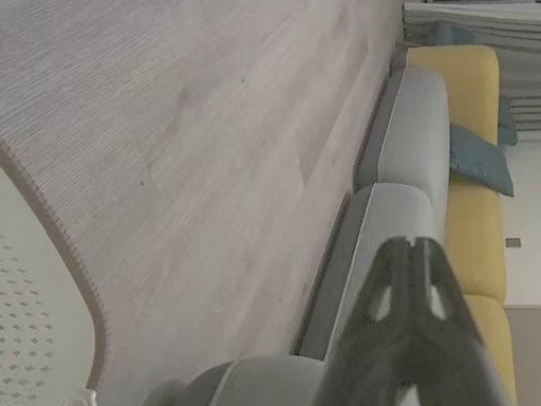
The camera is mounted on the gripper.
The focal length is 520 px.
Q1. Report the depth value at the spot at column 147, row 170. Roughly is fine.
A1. I'd say 90 cm.

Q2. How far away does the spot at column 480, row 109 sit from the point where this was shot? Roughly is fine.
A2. Looks like 307 cm.

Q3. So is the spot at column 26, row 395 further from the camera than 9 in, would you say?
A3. Yes.

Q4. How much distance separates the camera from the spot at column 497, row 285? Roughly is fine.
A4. The depth is 232 cm.

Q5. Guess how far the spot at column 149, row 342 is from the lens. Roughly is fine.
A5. About 90 cm from the camera.

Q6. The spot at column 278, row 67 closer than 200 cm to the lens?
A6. Yes.

